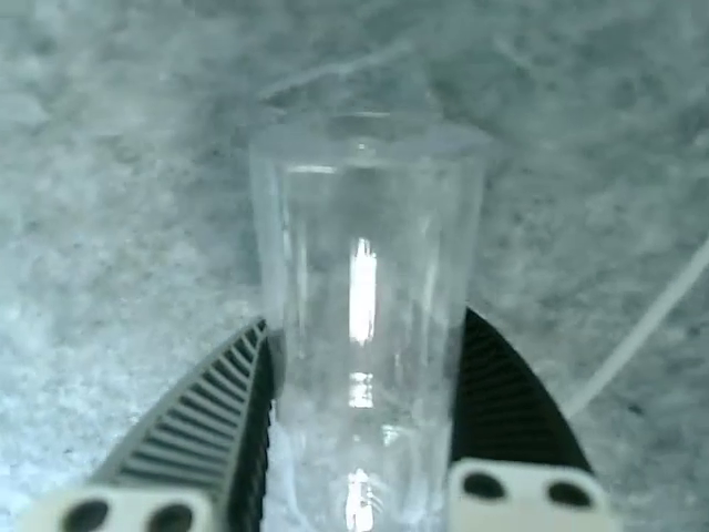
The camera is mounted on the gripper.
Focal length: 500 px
### Ranking the surface at (690, 391) and the surface at (150, 196) by distance from the camera, which comes out farther?
surface at (690, 391)

### For this image, determine the depth of the surface at (290, 73). [mm] Leave out the unit.
115

### Please report the distance between the lens and the surface at (547, 469). [mm] Leave out the unit.
87

